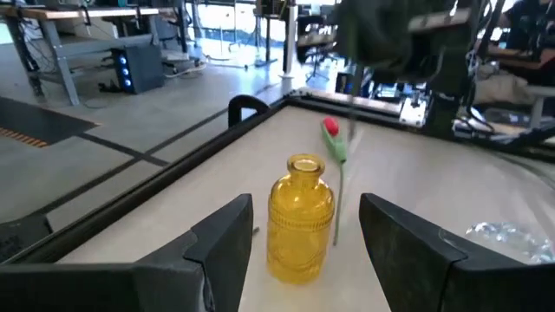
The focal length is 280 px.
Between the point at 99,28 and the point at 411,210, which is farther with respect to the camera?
the point at 99,28

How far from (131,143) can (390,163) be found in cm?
217.6

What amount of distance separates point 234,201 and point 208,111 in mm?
2842

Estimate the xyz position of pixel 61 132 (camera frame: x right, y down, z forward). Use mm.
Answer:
(-1820, -220, 2309)

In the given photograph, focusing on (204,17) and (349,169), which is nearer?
(349,169)

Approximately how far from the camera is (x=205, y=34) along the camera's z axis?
4430 millimetres

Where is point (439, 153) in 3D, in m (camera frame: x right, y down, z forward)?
(0.314, -0.009, 0.551)

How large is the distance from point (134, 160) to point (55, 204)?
533 millimetres

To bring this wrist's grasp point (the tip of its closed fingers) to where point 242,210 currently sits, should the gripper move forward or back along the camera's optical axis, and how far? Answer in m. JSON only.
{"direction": "back", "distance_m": 0.021}

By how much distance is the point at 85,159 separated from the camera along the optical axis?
6.474 ft

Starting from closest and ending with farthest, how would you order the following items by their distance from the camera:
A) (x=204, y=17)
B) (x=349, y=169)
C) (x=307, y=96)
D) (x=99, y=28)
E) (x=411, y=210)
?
(x=411, y=210)
(x=349, y=169)
(x=307, y=96)
(x=99, y=28)
(x=204, y=17)

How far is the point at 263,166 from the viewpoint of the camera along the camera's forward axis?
1.580 feet

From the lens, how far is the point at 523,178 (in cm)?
48.6

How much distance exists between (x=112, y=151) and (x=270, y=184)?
205.8 centimetres

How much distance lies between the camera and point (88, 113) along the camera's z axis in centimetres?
266.0

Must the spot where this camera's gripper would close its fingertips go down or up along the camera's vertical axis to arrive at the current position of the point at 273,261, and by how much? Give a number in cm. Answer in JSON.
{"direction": "down", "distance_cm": 8.6}

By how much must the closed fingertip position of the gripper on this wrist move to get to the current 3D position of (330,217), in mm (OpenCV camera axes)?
(37, 37, 154)

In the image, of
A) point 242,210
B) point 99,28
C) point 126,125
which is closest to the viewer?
point 242,210

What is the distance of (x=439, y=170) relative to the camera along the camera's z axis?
0.500m

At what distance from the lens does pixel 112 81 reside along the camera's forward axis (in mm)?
3214

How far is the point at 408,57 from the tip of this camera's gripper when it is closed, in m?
0.243

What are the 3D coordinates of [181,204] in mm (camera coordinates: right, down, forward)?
(-137, 64, 389)

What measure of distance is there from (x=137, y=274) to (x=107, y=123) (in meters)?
2.906

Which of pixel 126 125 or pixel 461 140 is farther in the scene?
pixel 126 125

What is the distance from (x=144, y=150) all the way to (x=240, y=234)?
2.267 m

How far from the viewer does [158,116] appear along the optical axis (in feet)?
8.696

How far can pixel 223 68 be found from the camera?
425.3 cm
